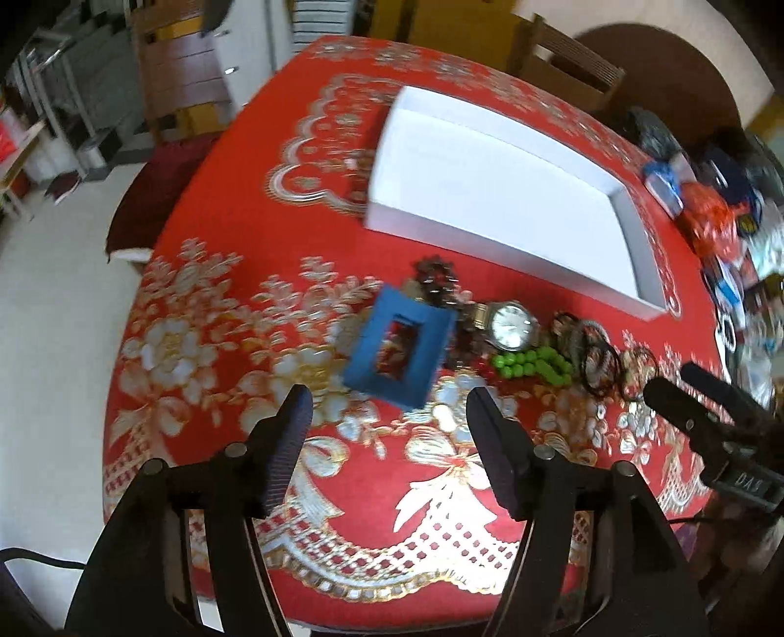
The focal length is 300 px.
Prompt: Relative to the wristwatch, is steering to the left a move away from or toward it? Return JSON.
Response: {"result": "away from"}

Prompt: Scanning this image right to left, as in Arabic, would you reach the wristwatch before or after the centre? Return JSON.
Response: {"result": "before"}

